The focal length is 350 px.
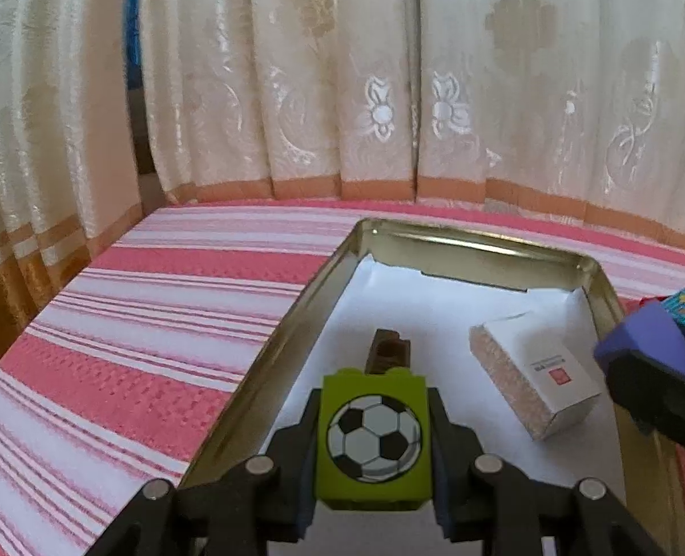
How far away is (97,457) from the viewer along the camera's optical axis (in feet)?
0.492

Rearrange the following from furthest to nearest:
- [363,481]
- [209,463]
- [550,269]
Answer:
[550,269], [209,463], [363,481]

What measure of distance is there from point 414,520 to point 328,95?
42.6 centimetres

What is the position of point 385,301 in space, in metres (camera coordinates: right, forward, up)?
(0.032, 0.256, -0.018)

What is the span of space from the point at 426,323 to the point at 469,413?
78 mm

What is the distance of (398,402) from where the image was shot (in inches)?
3.69

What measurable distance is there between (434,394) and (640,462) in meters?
0.127

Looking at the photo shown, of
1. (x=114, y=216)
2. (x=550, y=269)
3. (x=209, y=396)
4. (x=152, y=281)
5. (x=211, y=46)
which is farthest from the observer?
(x=114, y=216)

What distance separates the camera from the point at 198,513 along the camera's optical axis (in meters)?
0.063

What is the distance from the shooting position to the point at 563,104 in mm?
321

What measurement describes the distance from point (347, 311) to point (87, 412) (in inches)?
7.97

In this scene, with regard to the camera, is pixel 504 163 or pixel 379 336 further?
pixel 504 163

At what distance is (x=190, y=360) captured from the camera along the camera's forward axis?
8.66 inches

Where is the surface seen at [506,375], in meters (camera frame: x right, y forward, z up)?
(0.092, 0.175, -0.054)

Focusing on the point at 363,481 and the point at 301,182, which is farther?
the point at 301,182

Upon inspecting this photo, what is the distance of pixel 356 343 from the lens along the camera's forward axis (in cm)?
21.9

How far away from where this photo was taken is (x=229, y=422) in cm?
12.6

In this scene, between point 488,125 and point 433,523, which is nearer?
point 433,523

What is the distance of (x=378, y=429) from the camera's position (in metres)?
0.089

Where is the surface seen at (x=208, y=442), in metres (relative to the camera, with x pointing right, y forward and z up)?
(-0.051, 0.111, -0.059)

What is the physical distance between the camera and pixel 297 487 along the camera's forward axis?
2.77 inches

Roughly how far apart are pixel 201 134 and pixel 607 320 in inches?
19.75

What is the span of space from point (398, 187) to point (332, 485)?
39.8cm
